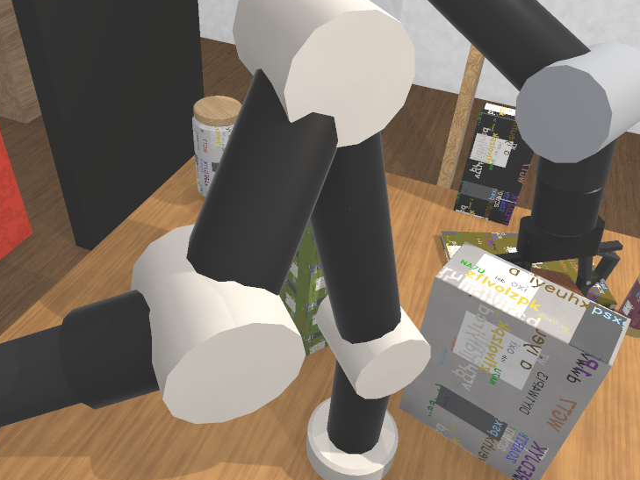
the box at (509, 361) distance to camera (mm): 511
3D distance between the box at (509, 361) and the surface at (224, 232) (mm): 338
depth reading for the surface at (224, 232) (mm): 275
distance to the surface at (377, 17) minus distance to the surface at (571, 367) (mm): -214
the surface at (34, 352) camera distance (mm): 290
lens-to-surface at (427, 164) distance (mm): 2788
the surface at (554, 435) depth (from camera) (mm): 523
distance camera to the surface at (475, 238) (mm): 870
